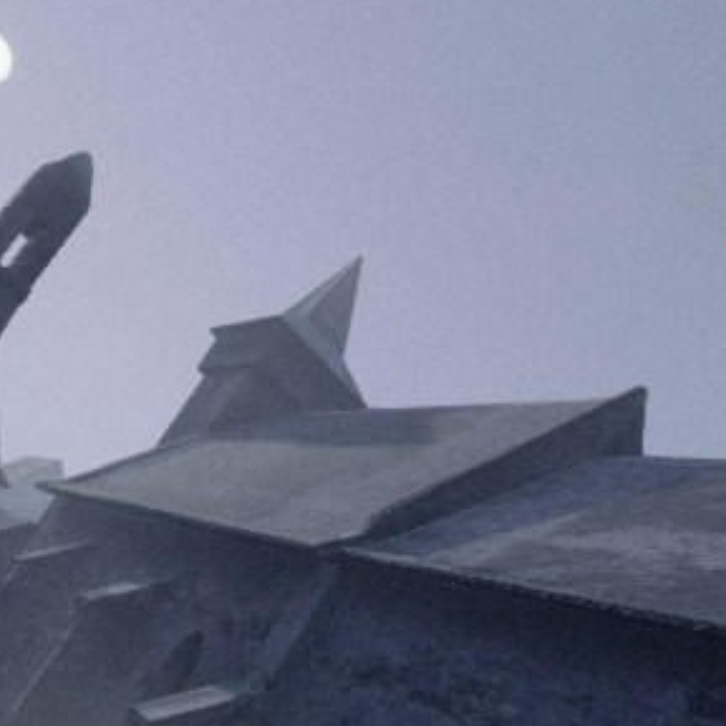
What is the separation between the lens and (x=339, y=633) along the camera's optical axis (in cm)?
1082

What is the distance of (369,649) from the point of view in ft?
33.5

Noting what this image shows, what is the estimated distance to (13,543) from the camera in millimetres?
20811

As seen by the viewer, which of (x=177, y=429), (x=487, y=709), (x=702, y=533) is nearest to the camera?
(x=487, y=709)

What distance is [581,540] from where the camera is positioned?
10.5 m

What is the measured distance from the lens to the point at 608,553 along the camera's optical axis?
979 centimetres

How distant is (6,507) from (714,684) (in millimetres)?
44574

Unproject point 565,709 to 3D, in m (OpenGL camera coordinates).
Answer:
(2.07, -3.55, -7.82)

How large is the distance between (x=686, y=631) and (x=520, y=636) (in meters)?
2.02

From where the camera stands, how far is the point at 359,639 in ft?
34.4

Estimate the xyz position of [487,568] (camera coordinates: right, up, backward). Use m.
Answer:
(1.56, -2.63, -9.91)

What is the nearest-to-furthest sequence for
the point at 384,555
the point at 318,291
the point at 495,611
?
the point at 495,611, the point at 384,555, the point at 318,291

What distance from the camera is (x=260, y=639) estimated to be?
11.3 metres

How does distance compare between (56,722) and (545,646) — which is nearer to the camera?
(545,646)

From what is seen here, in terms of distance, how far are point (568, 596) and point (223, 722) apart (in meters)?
5.09

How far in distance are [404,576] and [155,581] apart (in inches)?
230

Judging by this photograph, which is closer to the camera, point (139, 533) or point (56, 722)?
point (56, 722)

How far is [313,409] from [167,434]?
194 inches

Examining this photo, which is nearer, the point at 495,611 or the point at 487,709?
the point at 487,709

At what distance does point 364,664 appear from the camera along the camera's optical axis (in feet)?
33.1

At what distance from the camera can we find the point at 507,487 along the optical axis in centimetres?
1368

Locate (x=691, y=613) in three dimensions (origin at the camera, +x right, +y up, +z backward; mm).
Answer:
(3075, -2393, -7442)

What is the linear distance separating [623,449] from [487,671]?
8.03 metres
